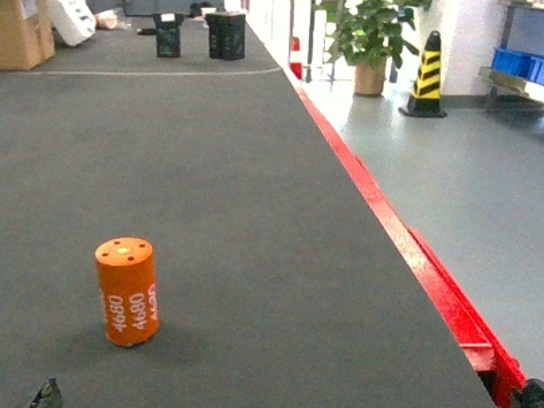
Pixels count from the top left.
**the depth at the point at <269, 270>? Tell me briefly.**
About 0.548m.

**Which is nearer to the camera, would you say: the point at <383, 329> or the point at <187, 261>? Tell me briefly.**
Looks like the point at <383, 329>.

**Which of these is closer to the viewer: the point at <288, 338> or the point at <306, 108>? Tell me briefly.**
That would be the point at <288, 338>.

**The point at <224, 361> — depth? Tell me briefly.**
It's roughly 0.413m from the lens.

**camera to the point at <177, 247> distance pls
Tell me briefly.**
Around 0.587m.

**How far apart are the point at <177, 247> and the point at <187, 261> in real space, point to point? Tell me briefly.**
Best guess: 0.035m.

